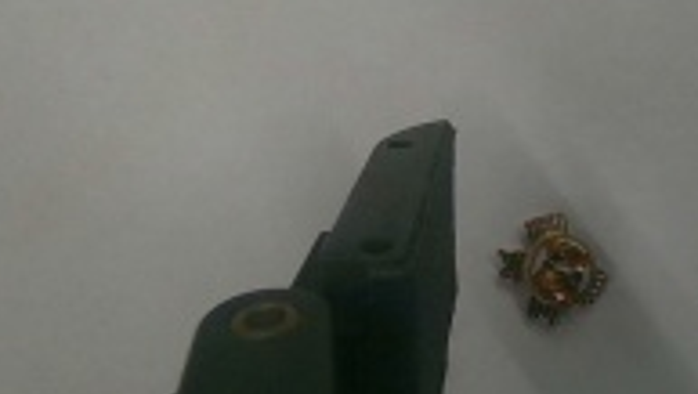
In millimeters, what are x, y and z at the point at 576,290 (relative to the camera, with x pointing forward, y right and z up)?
(124, 37, -15)

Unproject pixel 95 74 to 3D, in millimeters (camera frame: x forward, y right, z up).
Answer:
(140, -41, 21)

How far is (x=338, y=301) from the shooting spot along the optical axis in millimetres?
72

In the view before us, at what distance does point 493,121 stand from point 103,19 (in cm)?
6.8

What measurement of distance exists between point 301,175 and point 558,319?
0.048m

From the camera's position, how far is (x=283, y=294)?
0.075 metres

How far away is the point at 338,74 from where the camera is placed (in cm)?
13.4

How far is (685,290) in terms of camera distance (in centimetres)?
12.4

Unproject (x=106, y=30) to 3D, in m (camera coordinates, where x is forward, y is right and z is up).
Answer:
(0.140, -0.040, 0.028)

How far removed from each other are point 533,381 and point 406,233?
62 mm

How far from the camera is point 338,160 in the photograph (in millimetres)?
133

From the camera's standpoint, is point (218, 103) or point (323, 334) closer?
point (323, 334)

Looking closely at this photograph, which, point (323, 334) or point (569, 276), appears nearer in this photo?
point (323, 334)

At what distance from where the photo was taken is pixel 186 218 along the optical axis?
0.136m

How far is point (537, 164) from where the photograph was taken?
0.129 metres

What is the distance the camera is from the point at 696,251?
0.407 feet

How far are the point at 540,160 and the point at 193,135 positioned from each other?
0.189 ft

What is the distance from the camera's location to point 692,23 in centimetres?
12.7

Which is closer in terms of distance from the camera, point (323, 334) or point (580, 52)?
point (323, 334)

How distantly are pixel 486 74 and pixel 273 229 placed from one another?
1.72 inches

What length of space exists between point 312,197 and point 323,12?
1.24 inches
